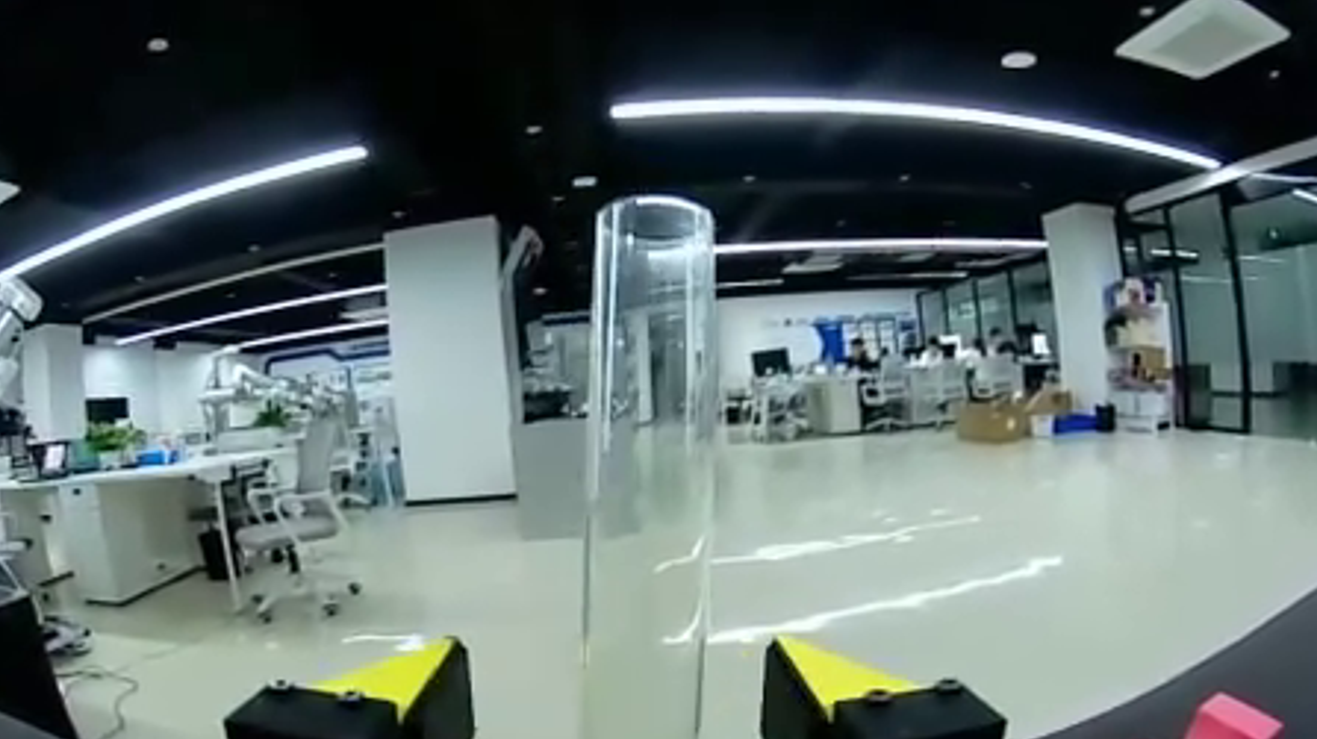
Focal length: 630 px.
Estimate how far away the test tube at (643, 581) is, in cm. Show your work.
Real size ≈ 1.8 cm
Edges: (584, 579), (705, 584)
Apparent size = √((705 − 584)² + (584 − 579)²) = 121 px
Distance = focal length × real size ÷ apparent size = 630 × 1.8 ÷ 121 = 9.4 cm
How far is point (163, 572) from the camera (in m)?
2.845
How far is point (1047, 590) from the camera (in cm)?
207.2
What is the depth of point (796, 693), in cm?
8.6
